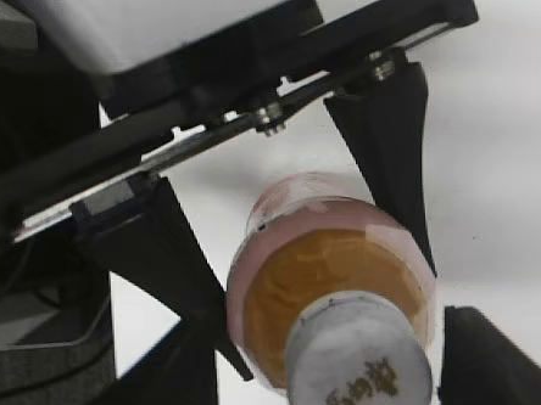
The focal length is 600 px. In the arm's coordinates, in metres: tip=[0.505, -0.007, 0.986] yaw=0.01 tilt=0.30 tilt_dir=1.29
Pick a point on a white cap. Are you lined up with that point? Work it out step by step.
White cap: at (360, 386)
Spot straight below the gripper: (333, 354)
Error right in the image ~ 0.004 m
Error up in the image ~ -0.003 m
Image right, in the arm's axes = (cos(yaw), sin(yaw)) = (cos(0.01), sin(0.01)) = (1.000, 0.010)
Image up, in the arm's axes = (-sin(yaw), cos(yaw)) = (-0.010, 1.000)
Move = error right * image right + error up * image up = 0.004 * (1.000, 0.010) + (-0.003) * (-0.010, 1.000) = (0.004, -0.003) m
Target = tip + move = (0.505, -0.007) + (0.004, -0.003) = (0.509, -0.010) m
Length of the move = sqrt(0.004**2 + (-0.003)**2) = 0.005 m
Lined up (within 0.02 m)? 0.005 < 0.02, so yes
